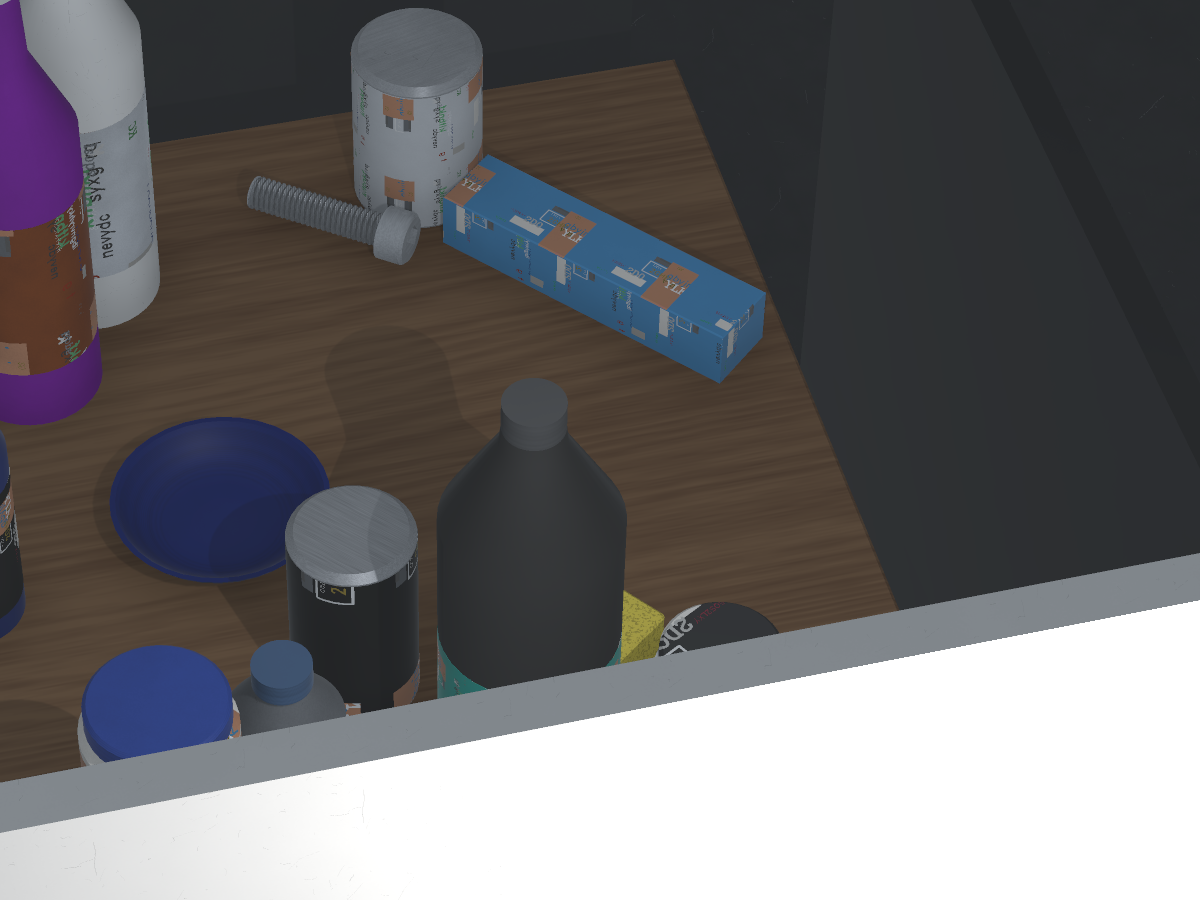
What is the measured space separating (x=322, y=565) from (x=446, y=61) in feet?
1.26

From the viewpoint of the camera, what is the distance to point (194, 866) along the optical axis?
1.32 meters

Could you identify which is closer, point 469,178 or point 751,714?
point 751,714

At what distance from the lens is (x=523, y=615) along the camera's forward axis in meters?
1.82

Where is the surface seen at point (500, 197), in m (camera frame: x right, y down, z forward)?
(-0.056, -0.143, 2.257)

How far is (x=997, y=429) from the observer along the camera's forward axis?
2.23m

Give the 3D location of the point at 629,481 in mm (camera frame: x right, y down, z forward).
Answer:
(16, 17, 2166)

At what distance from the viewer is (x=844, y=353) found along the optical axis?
99.65 inches

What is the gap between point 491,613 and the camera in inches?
71.91

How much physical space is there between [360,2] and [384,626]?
60.4cm

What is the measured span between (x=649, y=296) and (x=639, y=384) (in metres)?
0.05

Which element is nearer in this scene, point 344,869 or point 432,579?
point 344,869

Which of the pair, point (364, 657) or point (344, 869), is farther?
point (364, 657)

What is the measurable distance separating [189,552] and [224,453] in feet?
0.22

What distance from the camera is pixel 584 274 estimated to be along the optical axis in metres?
2.23

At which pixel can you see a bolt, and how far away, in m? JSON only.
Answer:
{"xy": [340, 218], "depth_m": 2.266}

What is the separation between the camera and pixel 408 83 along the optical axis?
7.257ft

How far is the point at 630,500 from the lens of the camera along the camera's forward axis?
7.075 feet

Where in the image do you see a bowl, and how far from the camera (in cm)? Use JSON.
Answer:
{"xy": [213, 498], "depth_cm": 214.4}
